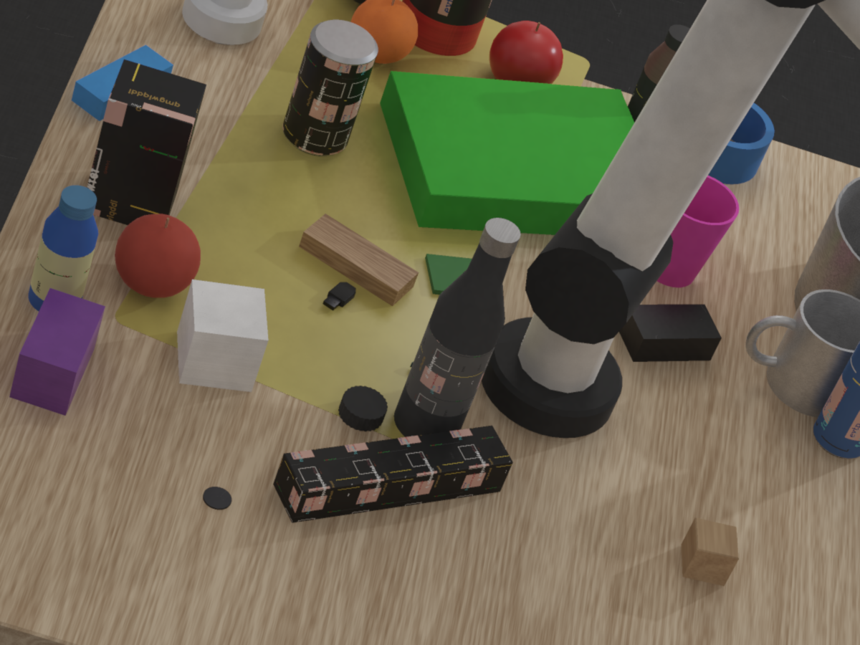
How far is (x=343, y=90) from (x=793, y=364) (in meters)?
0.494

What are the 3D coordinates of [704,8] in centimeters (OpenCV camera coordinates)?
(21.7, -24.8, 196.5)

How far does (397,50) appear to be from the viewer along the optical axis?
2.513 m

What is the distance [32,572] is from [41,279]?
0.982 ft

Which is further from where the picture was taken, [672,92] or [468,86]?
[468,86]

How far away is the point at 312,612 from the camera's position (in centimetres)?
199.1

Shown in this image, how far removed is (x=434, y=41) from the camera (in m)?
2.574

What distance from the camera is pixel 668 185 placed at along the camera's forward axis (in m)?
2.040

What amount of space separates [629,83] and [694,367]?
5.765ft

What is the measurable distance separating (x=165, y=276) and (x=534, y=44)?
554 millimetres

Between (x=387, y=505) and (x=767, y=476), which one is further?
(x=767, y=476)

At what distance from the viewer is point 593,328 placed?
212.8 cm

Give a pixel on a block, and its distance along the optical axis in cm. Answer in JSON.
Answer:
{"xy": [56, 352], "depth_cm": 204.9}

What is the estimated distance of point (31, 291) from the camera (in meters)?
2.150

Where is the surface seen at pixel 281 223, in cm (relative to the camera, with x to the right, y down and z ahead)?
(-13.9, -9.2, 232.3)

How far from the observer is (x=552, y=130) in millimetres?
2471

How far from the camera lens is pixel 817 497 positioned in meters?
2.255

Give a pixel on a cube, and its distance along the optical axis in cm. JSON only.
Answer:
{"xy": [222, 335], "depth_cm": 210.1}
